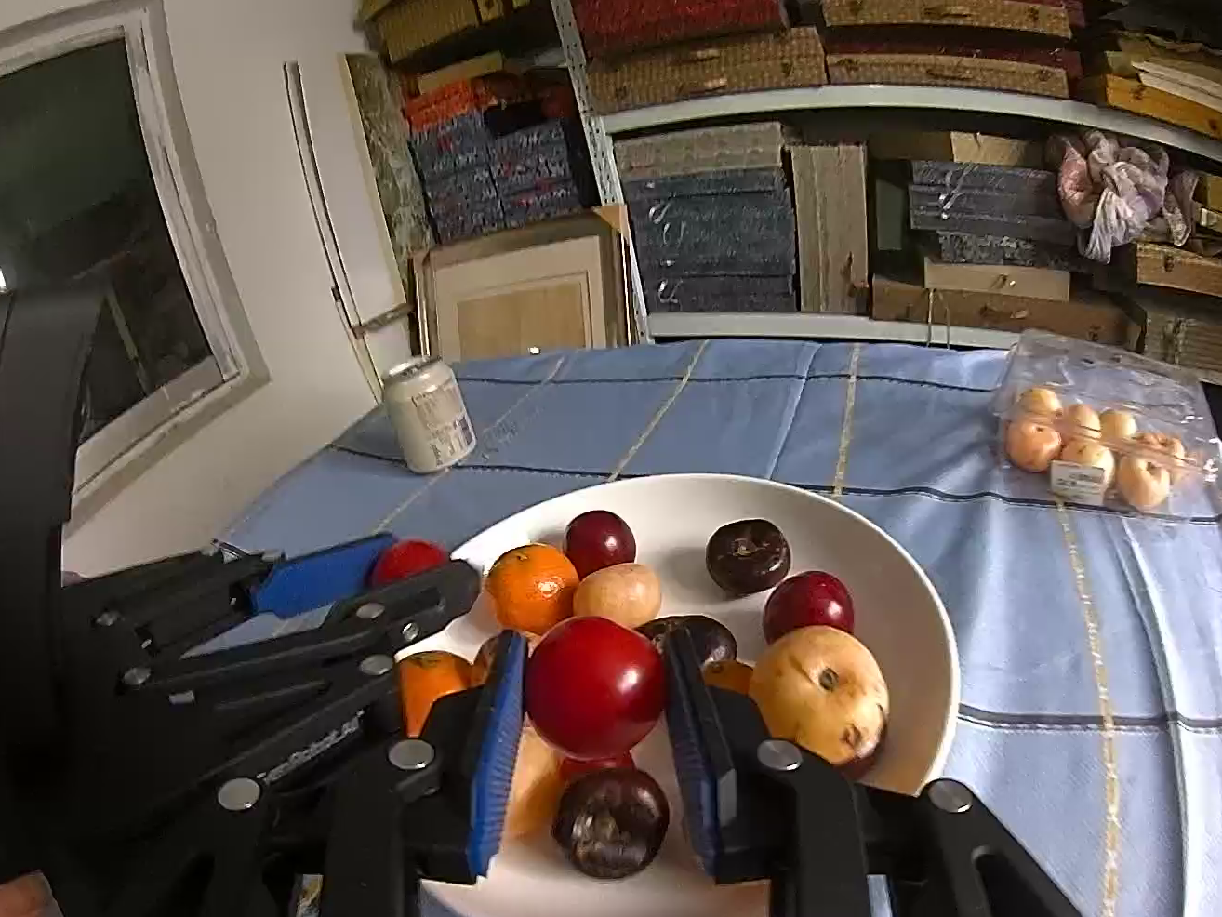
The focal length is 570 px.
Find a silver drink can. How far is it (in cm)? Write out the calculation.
Pixel: (431, 416)
Endpoints: (408, 362), (448, 468)
Size in pixels = sqrt((448 - 408)^2 + (468 - 362)^2) = 113 px
Physical size: about 9.6 cm
Distance = focal length * physical size / size in pixels = 570 * 9.6 / 113 = 48.4 cm
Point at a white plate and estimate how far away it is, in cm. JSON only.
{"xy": [886, 577], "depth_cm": 23.6}
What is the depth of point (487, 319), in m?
1.437
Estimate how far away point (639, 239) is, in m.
1.278
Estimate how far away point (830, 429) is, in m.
0.402
